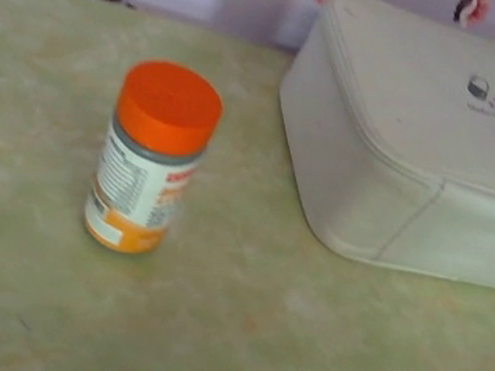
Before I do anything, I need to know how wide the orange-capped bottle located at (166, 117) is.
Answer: 5 centimetres
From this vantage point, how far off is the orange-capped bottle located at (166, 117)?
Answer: 26 centimetres
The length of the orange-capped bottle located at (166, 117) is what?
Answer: 11 centimetres
